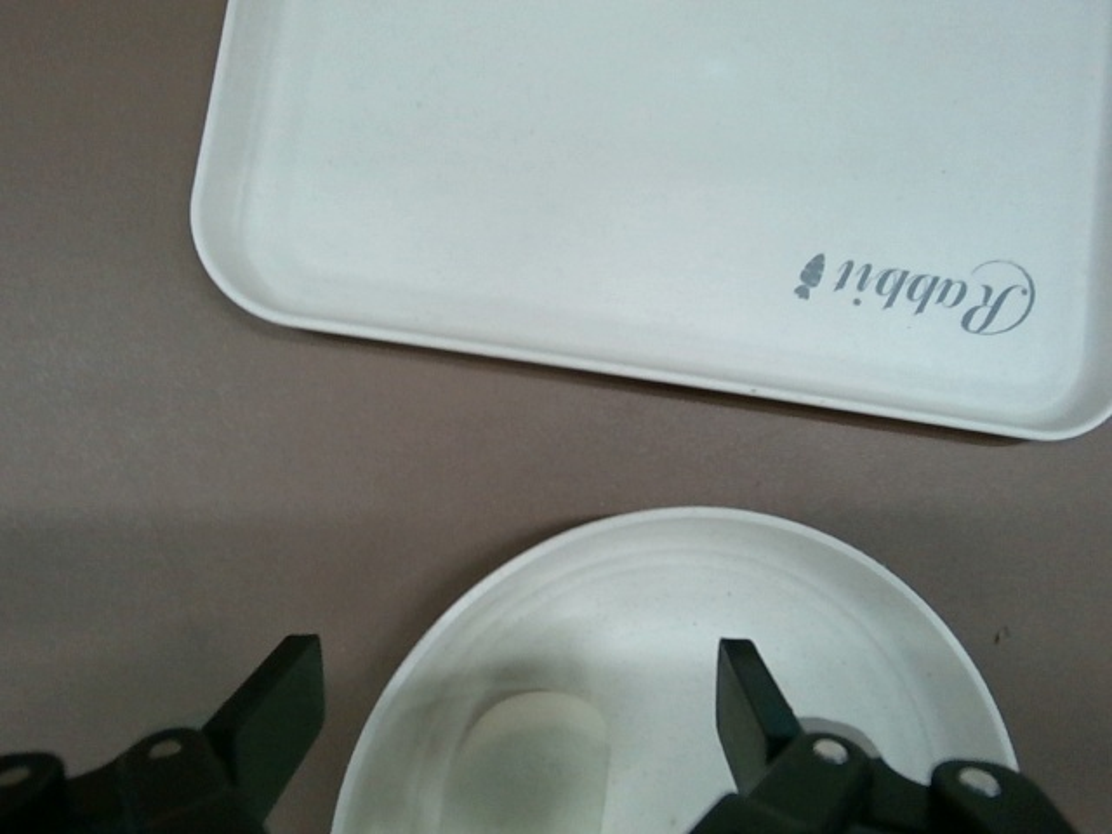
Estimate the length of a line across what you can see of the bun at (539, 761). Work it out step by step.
Physical span ≈ 4.3 cm
Opposite edges: (456, 761), (608, 761)
Apparent span = 608 - 456 = 152 px
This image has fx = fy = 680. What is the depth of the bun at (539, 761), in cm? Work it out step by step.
Distance from the camera = focal length * physical span / apparent span = 680 * 4.3 / 152 = 19.2 cm
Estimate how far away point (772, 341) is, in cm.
21.9
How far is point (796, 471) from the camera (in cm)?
21.9
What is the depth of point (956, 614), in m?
0.22
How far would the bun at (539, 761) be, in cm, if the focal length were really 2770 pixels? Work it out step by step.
Distance from the camera = focal length * physical span / apparent span = 2770 * 4.3 / 152 = 78.4 cm
